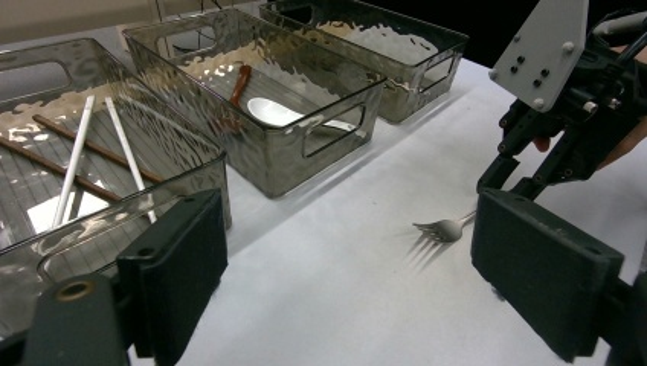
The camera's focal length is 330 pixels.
In the real scene, pixel (x=444, y=183) and pixel (x=569, y=141) are separated by 12 centimeters, point to point.
Pixel (x=209, y=16) lies at roughly 42 centimeters from the camera.
The range from the camera to pixel (x=569, y=141) is 24 centimeters.
In camera coordinates, pixel (x=110, y=96) has a depth of 38 centimeters.
Along the camera's viewing axis, pixel (x=54, y=170) is 30 centimeters out.
